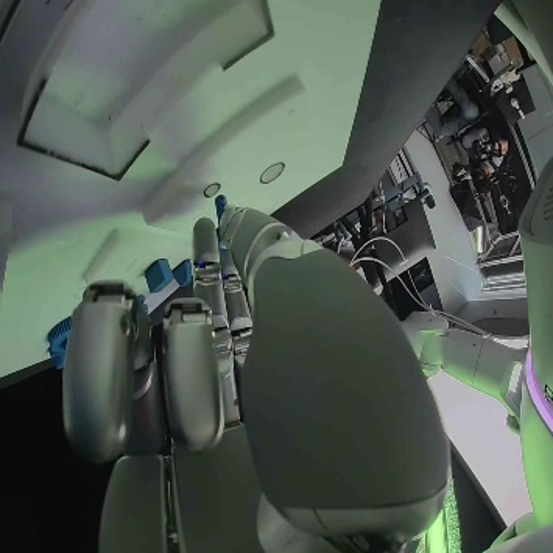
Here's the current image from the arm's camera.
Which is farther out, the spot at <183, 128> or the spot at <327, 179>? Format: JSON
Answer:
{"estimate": "spot at <327, 179>"}
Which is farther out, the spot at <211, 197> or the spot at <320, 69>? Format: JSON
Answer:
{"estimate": "spot at <211, 197>"}
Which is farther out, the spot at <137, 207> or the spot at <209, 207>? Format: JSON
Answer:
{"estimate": "spot at <209, 207>"}
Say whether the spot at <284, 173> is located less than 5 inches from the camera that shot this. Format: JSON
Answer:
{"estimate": false}
